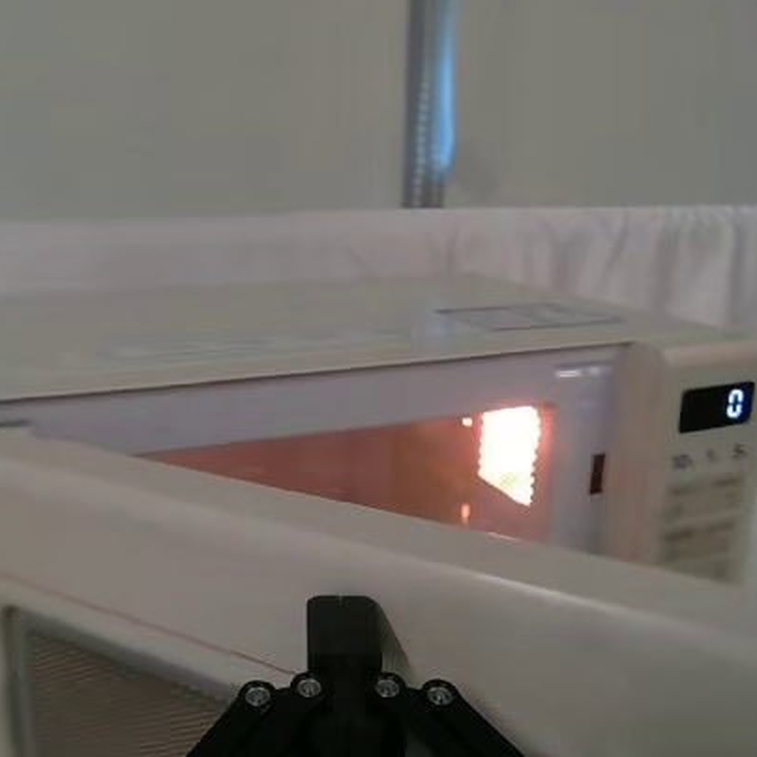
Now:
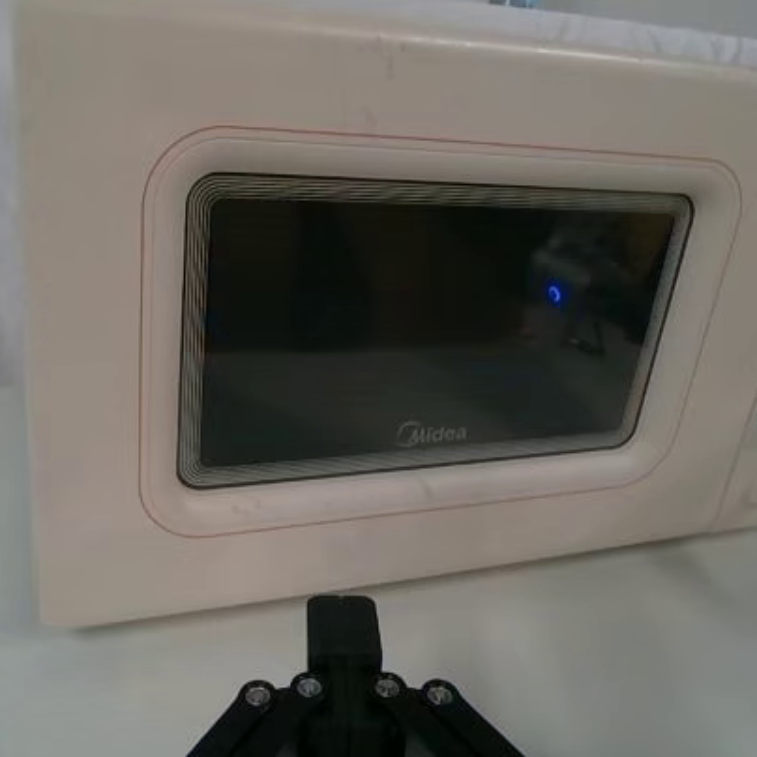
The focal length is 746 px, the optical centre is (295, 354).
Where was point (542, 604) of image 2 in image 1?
out of view
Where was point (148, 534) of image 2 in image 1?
out of view
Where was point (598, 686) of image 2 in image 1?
out of view
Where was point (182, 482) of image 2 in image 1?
out of view
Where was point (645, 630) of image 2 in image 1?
out of view
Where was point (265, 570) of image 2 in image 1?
out of view
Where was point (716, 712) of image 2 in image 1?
out of view
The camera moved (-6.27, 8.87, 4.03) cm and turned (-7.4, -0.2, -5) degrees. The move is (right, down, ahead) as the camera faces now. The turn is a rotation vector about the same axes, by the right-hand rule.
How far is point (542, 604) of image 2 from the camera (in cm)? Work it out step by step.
Match in image 1: out of view, so can't triangulate
Depth by eye ≈ 35.8 cm
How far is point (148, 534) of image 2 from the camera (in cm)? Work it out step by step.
Match in image 1: out of view, so can't triangulate
Depth by eye ≈ 28.9 cm
